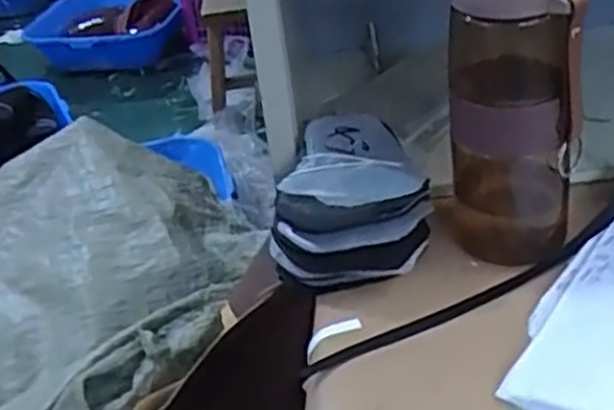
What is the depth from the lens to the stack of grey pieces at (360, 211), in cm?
52.4
